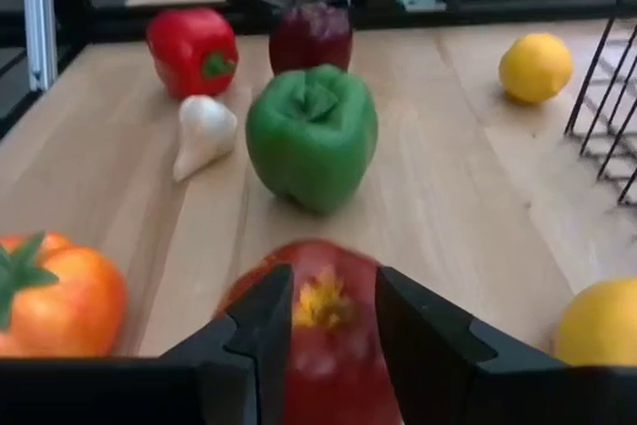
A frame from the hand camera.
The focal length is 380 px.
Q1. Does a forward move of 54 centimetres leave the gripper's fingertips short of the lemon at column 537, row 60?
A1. No

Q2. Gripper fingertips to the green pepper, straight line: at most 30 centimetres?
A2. Yes

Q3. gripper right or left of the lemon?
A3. Left

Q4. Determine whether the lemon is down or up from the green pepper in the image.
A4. Up

